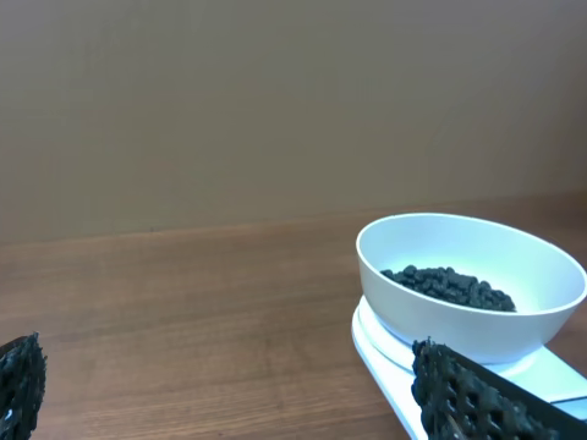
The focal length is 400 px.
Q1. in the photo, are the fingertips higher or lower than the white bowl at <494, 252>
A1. lower

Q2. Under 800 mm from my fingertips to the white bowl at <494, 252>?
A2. yes

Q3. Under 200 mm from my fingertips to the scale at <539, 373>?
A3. no

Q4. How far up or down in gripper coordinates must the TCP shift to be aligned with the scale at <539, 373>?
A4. 173 mm down

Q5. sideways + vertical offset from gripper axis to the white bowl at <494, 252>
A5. 247 mm right; 122 mm down

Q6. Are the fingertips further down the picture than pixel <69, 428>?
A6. no

